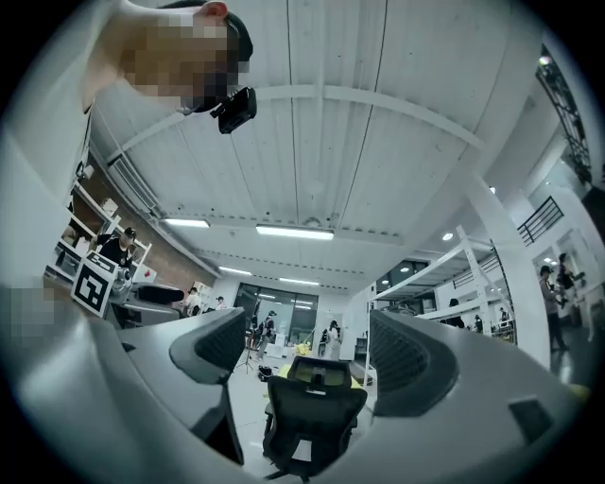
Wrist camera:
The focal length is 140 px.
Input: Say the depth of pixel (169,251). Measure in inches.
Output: 134.7in.
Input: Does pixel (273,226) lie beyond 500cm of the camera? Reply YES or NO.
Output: NO.
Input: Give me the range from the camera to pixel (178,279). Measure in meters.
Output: 3.738m.
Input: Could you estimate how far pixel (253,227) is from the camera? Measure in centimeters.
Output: 244.3cm.
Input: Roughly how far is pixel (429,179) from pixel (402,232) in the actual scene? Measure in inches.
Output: 41.8in.
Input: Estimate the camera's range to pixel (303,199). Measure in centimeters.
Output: 195.2cm.
